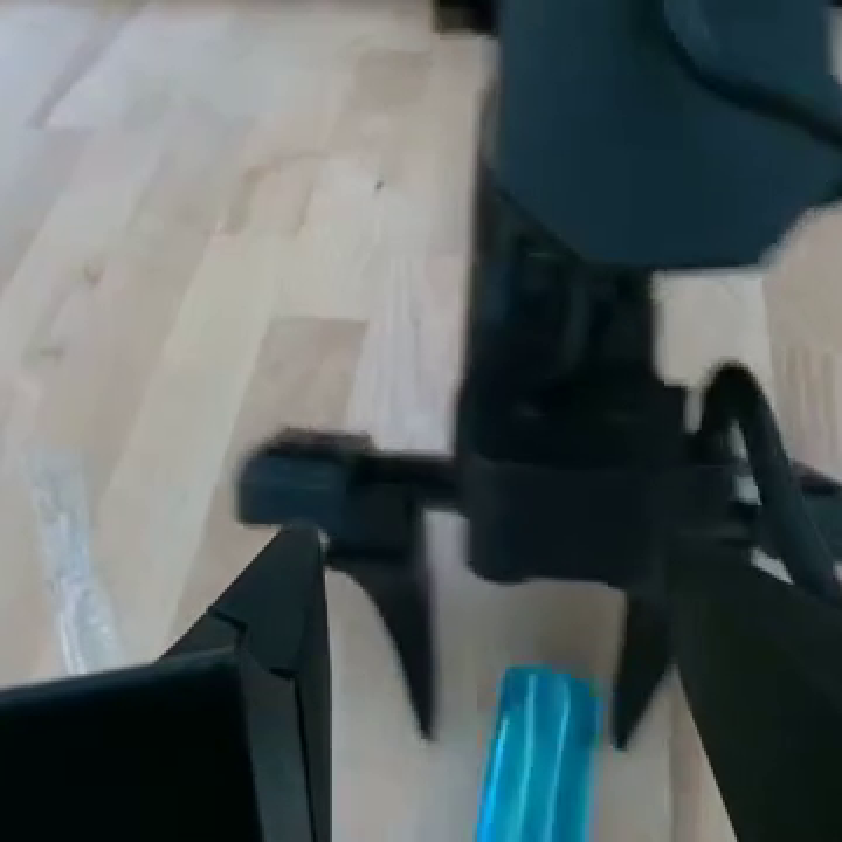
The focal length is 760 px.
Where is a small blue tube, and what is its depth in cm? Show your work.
Pixel: (536, 791)
Endpoints: (488, 751), (593, 763)
Span in pixels = sqrt((593 - 488)^2 + (763 - 751)^2) = 106 px
Actual span ≈ 3.4 cm
Distance = focal length * actual span / span in pixels = 760 * 3.4 / 106 = 24.4 cm
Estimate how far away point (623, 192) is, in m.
0.137
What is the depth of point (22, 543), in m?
0.311
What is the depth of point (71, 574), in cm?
30.3
